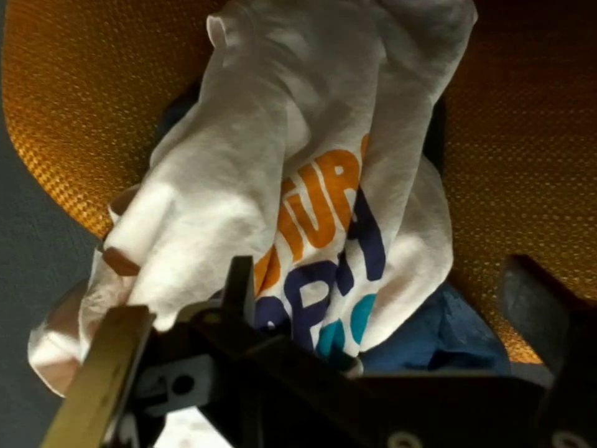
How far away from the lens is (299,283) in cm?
21.0

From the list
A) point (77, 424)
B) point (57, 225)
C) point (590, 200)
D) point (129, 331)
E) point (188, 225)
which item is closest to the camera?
point (77, 424)

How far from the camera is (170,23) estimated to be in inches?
10.17

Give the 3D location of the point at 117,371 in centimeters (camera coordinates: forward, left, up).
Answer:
(9.3, 3.7, -3.0)

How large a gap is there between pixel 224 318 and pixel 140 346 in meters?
0.022

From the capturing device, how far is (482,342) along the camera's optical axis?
0.798 ft

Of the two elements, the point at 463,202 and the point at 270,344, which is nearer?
the point at 270,344

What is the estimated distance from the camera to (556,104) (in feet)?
1.016

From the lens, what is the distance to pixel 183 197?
0.194 m

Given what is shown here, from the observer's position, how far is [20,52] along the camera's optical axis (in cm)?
25.6

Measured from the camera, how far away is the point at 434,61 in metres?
0.280

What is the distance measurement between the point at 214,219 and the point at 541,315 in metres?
0.127

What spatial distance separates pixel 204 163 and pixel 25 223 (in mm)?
988

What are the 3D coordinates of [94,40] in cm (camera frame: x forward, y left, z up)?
(25.7, 11.4, 10.3)

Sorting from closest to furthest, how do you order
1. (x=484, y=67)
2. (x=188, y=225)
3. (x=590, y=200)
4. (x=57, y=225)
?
(x=188, y=225)
(x=590, y=200)
(x=484, y=67)
(x=57, y=225)

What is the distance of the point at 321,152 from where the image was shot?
0.220 metres

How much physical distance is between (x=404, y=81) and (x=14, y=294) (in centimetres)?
117.6

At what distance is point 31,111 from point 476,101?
11.13 inches

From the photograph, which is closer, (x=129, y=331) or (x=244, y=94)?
(x=129, y=331)

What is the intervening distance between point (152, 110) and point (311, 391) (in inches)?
8.67

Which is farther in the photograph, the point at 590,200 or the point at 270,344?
the point at 590,200

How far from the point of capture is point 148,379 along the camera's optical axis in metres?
0.103

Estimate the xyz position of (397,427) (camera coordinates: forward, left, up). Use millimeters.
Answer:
(71, -16, -32)
